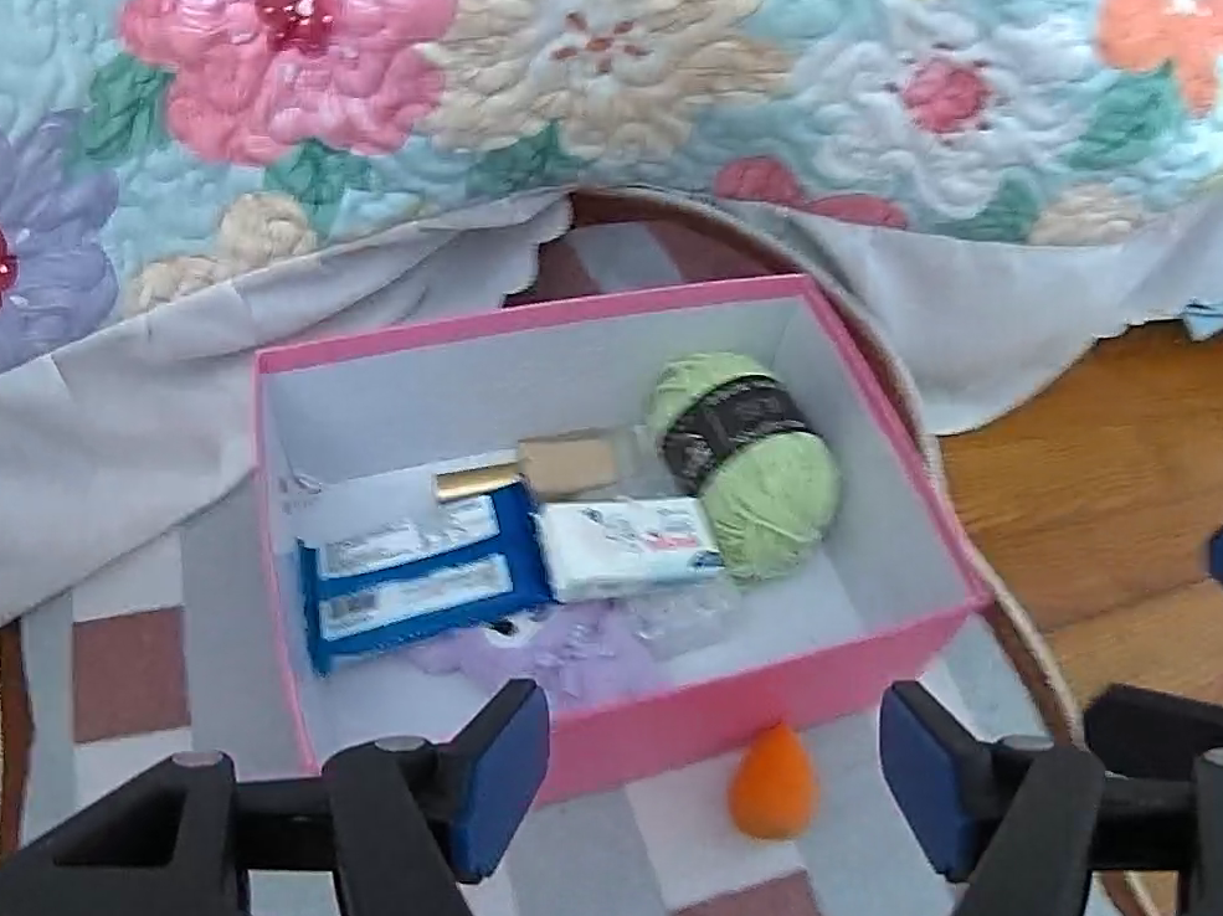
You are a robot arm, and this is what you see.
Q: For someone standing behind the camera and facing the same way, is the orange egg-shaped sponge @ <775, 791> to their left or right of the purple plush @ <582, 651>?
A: Right.
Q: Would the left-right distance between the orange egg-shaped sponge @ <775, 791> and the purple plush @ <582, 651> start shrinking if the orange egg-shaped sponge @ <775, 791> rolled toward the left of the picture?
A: Yes.
